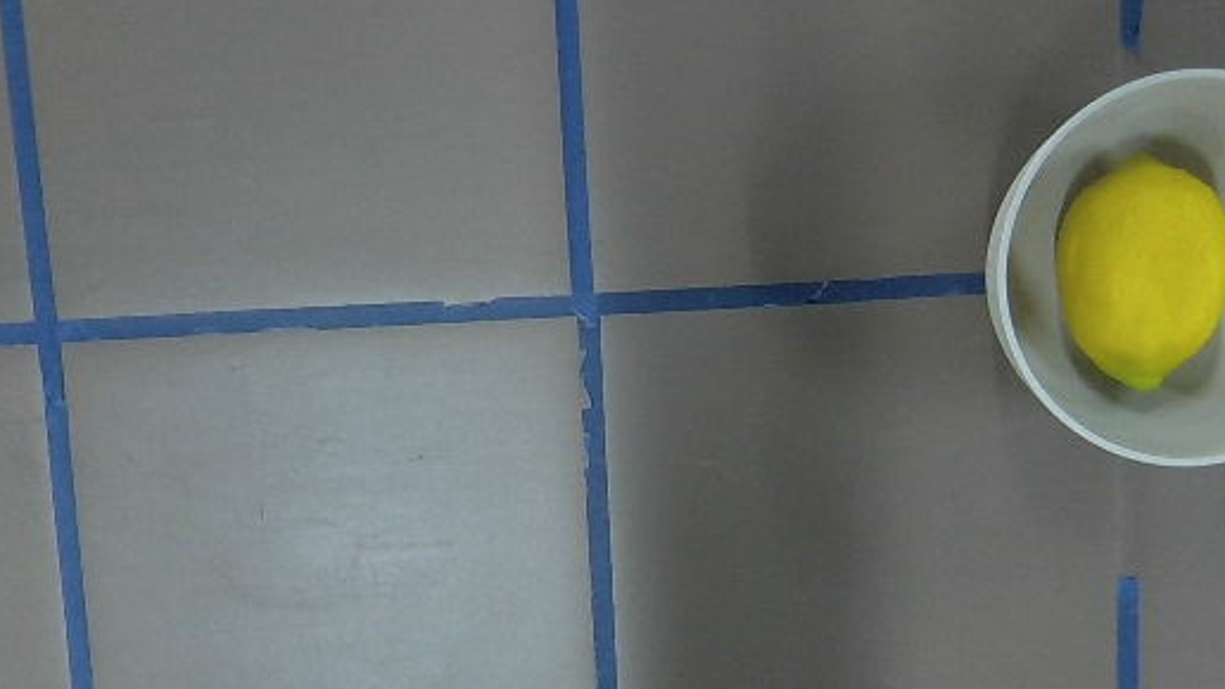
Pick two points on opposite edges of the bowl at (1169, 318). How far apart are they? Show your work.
Actual size ≈ 14.8 cm
Endpoints: (1169, 72), (1169, 464)
Size in the image = 464 − 72 = 392 px
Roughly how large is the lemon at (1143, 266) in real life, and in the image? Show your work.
Actual size ≈ 7.5 cm
Endpoints: (1076, 199), (1212, 335)
Size in the image = √((1212 − 1076)² + (335 − 199)²) = 192 px
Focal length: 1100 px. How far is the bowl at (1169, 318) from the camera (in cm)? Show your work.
Depth = focal length × actual size ÷ size in the image = 1100 × 14.8 ÷ 392 = 41.5 cm
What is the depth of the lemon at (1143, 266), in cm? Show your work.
Depth = focal length × actual size ÷ size in the image = 1100 × 7.5 ÷ 192 = 43.0 cm
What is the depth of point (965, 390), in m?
0.492
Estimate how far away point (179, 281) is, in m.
0.486
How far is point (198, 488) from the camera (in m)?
0.496
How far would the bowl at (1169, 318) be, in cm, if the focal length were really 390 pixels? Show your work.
Depth = focal length × actual size ÷ size in the image = 390 × 14.8 ÷ 392 = 14.7 cm
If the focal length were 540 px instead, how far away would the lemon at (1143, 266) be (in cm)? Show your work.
Depth = focal length × actual size ÷ size in the image = 540 × 7.5 ÷ 192 = 21.1 cm
